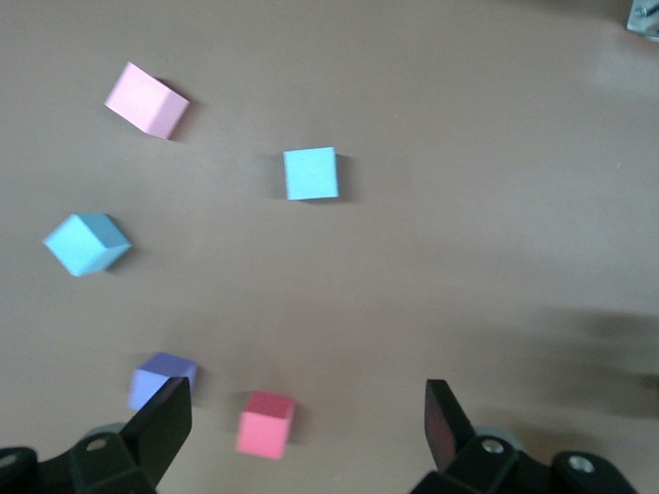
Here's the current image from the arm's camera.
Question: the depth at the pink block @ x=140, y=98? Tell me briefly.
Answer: The pink block @ x=140, y=98 lies at roughly 49.2 centimeters from the camera.

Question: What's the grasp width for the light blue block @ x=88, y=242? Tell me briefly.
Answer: The real width of the light blue block @ x=88, y=242 is roughly 8.5 centimeters.

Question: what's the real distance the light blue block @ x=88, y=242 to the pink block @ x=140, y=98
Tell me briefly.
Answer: The Euclidean distance from the light blue block @ x=88, y=242 to the pink block @ x=140, y=98 measures 19.8 centimeters.

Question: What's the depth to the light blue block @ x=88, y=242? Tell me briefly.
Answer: In camera coordinates, the light blue block @ x=88, y=242 has a depth of 51.8 centimeters.

